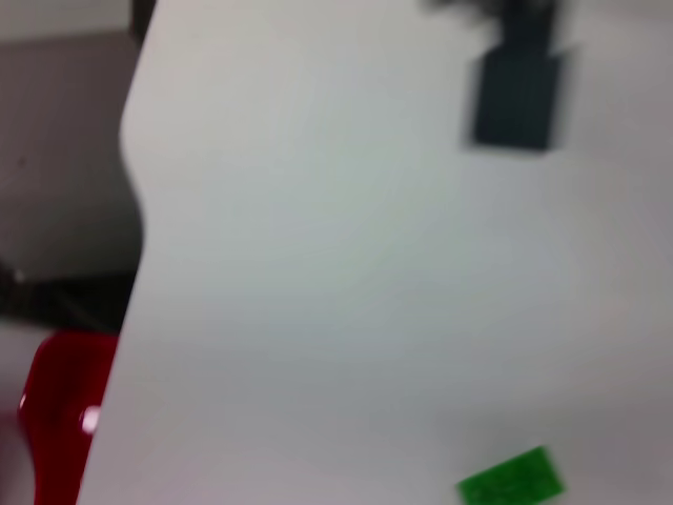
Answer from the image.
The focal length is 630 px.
Q1. Length of the straight line joining the point at (406,231) and the point at (591,435), in cm? Just the number.
A1. 9.9

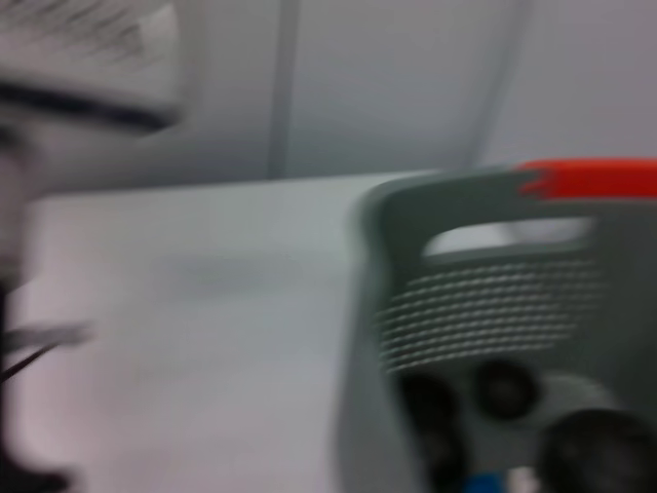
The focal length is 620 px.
Q2. Length of the straight line joining the point at (77,285) and the point at (543,376), in cm? Just the number.
A2. 41.0

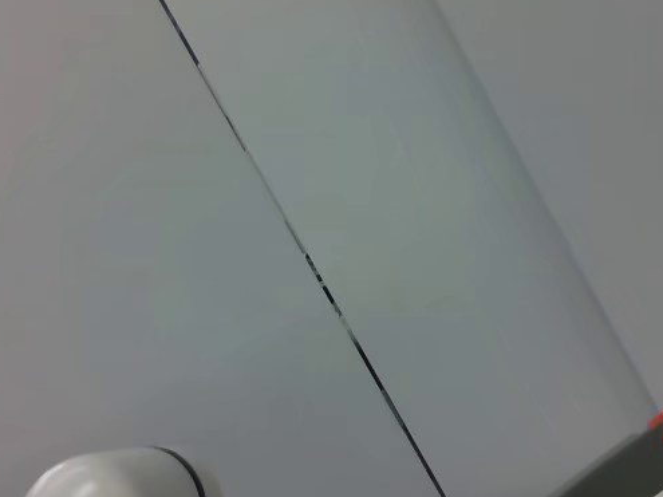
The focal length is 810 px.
Q3. Length of the straight line joining the point at (10,127) and the point at (506,174), in cm? Just the number.
A3. 49.3

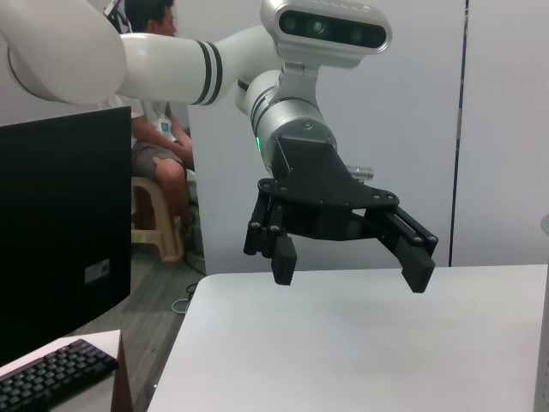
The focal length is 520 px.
Q4. Length of the straight line joining the point at (493,206) and the point at (331,287), in cm? Just the number.
A4. 28.2

